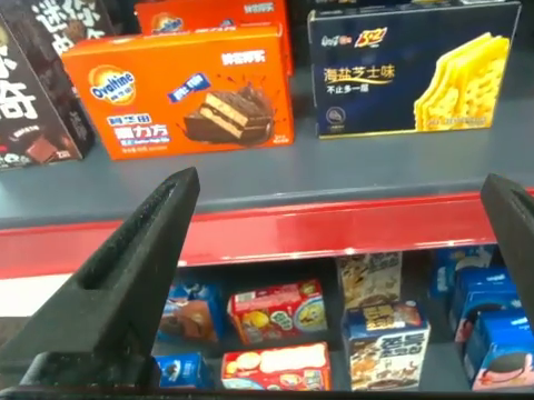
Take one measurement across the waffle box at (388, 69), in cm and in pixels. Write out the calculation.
Actual span ~ 16.0 cm
Edges: (313, 75), (505, 61)
Apparent span = sqrt((505 - 313)**2 + (75 - 61)**2) = 193 px
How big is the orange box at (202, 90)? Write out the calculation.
Actual span ~ 17.4 cm
Edges: (82, 102), (287, 83)
Apparent span = sqrt((287 - 82)**2 + (102 - 83)**2) = 206 px
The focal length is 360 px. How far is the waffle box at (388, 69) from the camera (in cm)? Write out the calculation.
Distance = focal length * actual span / apparent span = 360 * 16.0 / 193 = 29.8 cm
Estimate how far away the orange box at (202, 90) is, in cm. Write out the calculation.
Distance = focal length * actual span / apparent span = 360 * 17.4 / 206 = 30.4 cm
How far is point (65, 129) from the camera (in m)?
0.328
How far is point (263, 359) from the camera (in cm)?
53.0
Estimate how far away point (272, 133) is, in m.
0.328
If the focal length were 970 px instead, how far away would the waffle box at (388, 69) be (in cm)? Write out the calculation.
Distance = focal length * actual span / apparent span = 970 * 16.0 / 193 = 80.4 cm
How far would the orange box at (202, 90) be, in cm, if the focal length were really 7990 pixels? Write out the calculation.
Distance = focal length * actual span / apparent span = 7990 * 17.4 / 206 = 674.9 cm
